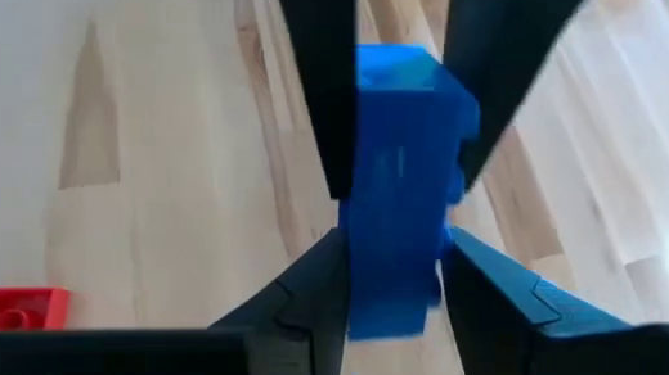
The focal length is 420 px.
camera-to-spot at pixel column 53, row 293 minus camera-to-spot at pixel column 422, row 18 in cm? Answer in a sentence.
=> Depth difference is -12.5 cm.
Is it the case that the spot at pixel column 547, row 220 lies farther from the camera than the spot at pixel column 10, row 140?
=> yes
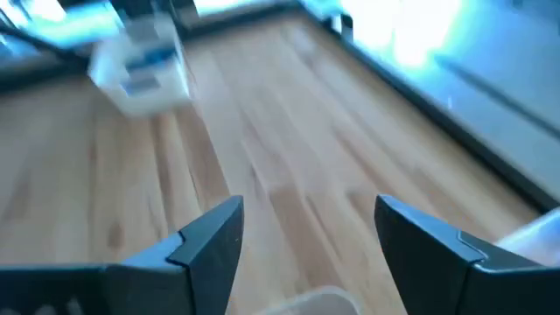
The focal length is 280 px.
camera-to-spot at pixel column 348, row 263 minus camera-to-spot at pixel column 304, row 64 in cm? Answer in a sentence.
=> Depth difference is -26.3 cm.
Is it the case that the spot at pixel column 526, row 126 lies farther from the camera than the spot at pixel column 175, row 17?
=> no
